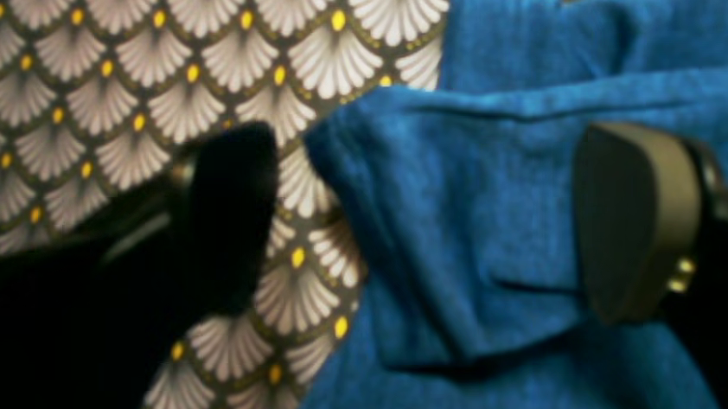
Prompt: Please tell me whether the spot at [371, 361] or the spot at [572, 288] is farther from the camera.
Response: the spot at [371, 361]

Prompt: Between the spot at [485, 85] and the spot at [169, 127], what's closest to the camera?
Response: the spot at [485, 85]

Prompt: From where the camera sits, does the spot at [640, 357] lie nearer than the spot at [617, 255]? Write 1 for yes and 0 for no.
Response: 0

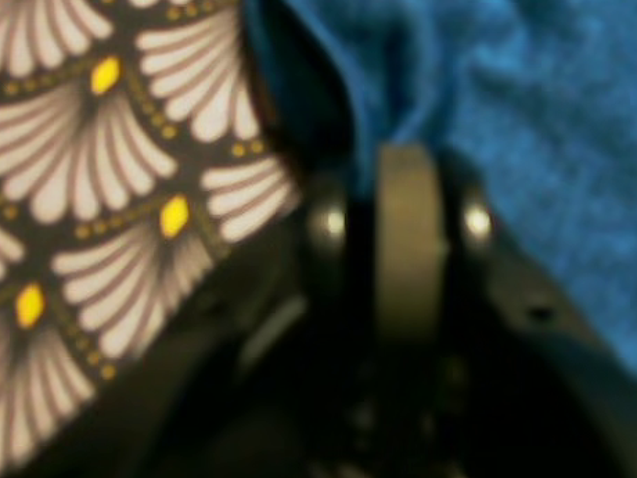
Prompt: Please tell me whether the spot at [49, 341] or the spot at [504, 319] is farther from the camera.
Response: the spot at [49, 341]

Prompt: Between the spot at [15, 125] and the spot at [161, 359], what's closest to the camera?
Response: the spot at [161, 359]

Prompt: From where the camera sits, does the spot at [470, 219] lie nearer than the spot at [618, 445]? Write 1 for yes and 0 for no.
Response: 0

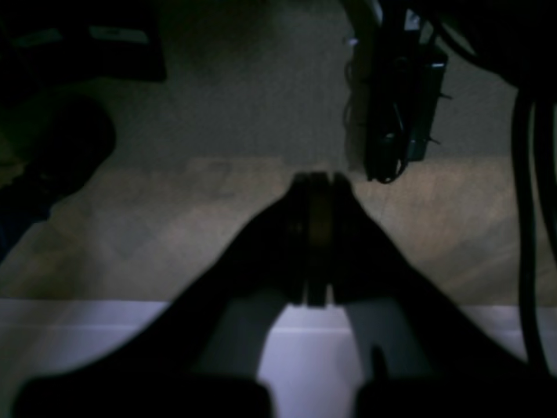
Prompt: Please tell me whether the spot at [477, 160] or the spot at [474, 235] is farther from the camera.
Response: the spot at [474, 235]

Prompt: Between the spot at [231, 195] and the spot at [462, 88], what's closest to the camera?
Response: the spot at [462, 88]

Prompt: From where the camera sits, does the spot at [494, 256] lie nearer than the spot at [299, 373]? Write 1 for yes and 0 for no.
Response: 1

